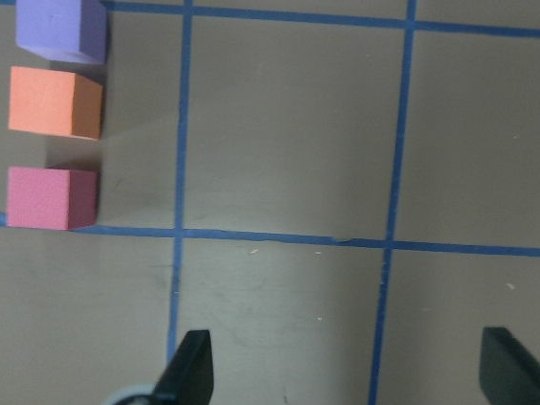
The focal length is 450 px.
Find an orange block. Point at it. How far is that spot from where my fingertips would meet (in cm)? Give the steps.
Where the fingertips would meet: at (345, 336), depth: about 15.9 cm
Orange block: at (53, 102), depth: about 42.8 cm
Forward = object depth - fingertip depth = 42.8 - 15.9 = 26.9 cm
Right of the fingertips: about -26.1 cm
Down from the fingertips: about -15.9 cm
Distance = sqrt(forward^2 + right^2 + down^2) = sqrt(26.9^2 + (-26.1)^2 + (-15.9)^2) = 40.7 cm
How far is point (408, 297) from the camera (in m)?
0.52
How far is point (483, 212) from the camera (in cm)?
50.8
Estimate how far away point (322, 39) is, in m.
0.48
